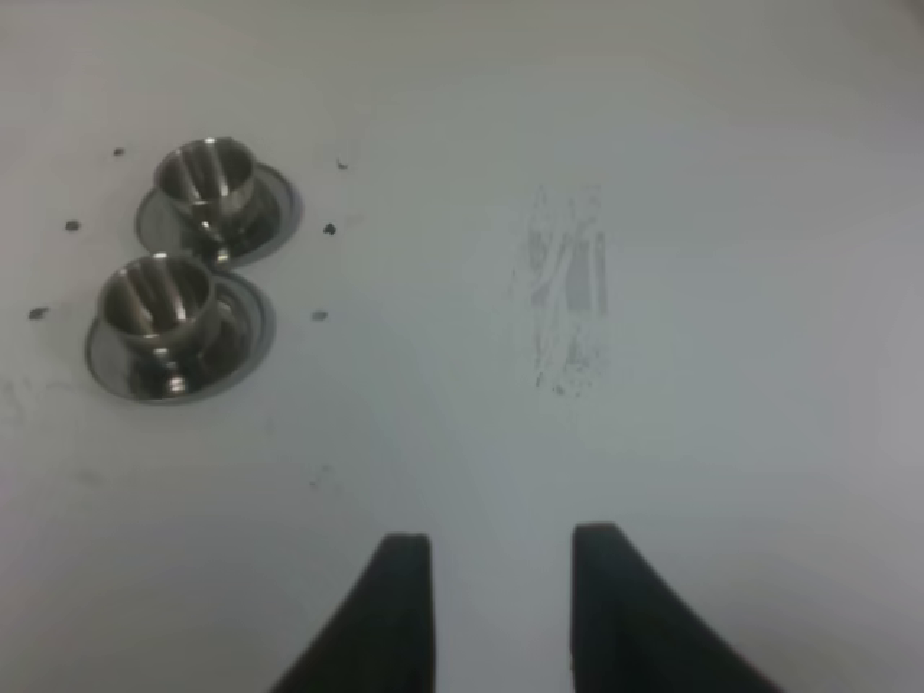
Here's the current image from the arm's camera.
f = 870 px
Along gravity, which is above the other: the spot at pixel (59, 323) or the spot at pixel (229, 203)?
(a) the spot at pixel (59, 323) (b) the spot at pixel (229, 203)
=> b
